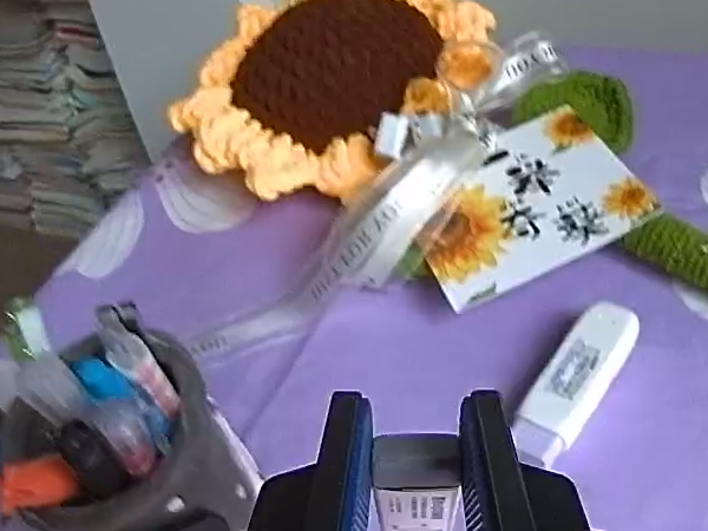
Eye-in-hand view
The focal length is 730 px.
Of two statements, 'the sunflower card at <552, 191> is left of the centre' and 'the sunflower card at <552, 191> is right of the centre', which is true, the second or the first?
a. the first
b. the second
b
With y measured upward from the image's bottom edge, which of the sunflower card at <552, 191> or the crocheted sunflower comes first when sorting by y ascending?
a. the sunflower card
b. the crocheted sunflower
a
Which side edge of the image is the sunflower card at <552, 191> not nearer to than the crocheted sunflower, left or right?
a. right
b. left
b
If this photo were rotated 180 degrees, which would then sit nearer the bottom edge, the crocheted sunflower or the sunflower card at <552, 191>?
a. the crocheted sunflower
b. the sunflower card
a
